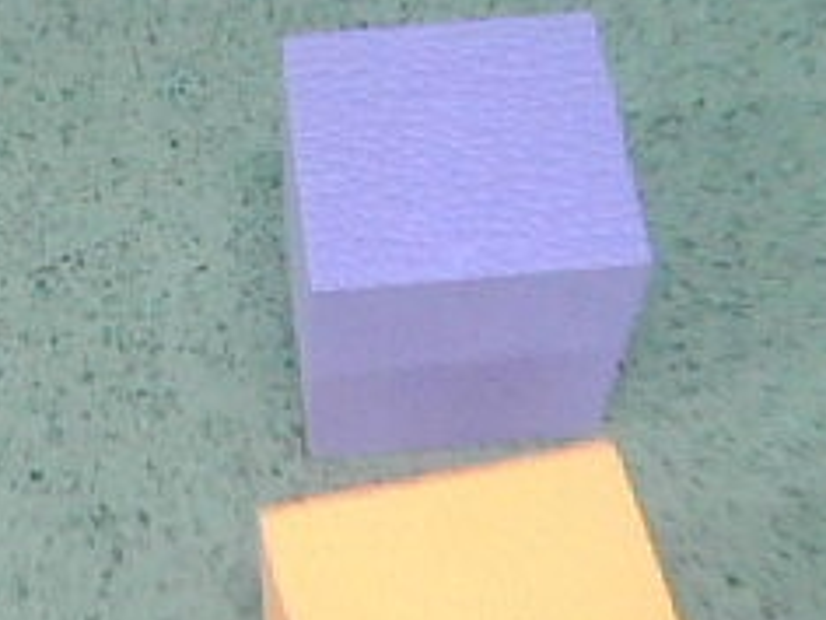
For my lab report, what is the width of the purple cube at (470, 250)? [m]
approximately 0.062 meters
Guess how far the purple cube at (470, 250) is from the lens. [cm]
approximately 30.1 centimeters
